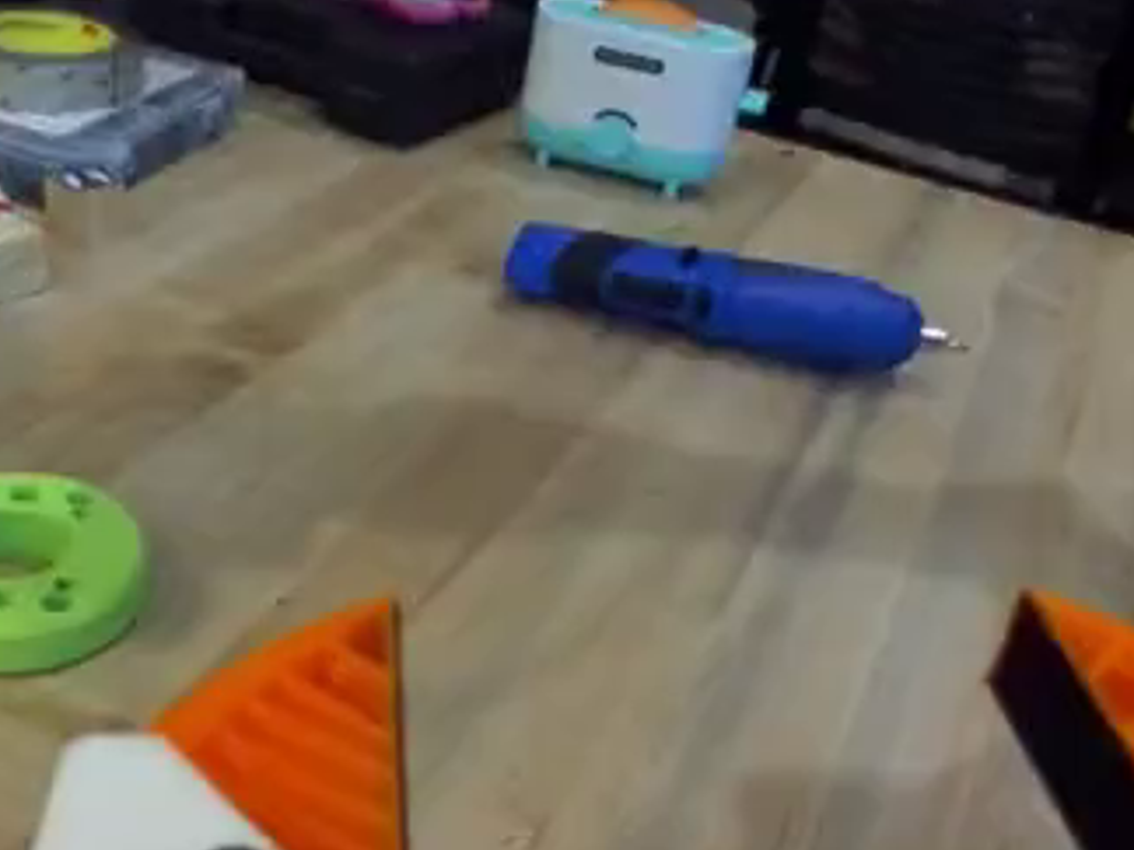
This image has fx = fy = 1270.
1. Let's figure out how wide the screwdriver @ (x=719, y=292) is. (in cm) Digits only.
4.5
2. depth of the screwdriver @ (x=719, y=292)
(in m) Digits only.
0.613
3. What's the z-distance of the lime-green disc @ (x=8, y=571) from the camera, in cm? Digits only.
43.3
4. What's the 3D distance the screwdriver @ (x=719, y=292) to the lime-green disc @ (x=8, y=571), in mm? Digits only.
364
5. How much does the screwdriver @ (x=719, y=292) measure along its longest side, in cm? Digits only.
20.8
